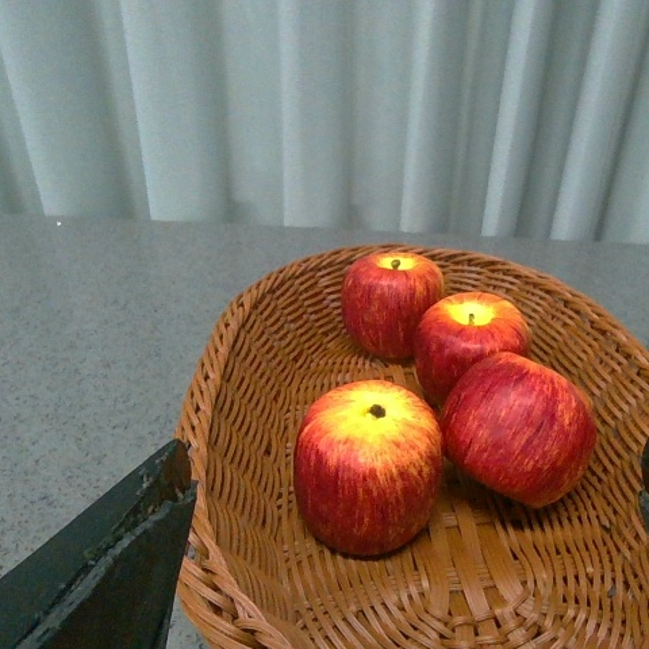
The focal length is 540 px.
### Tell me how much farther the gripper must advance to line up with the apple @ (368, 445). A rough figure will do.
approx. 9 cm

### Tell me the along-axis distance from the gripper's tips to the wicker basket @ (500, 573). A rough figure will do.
approx. 7 cm

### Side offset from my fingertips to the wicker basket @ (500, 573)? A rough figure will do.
right by 5 cm

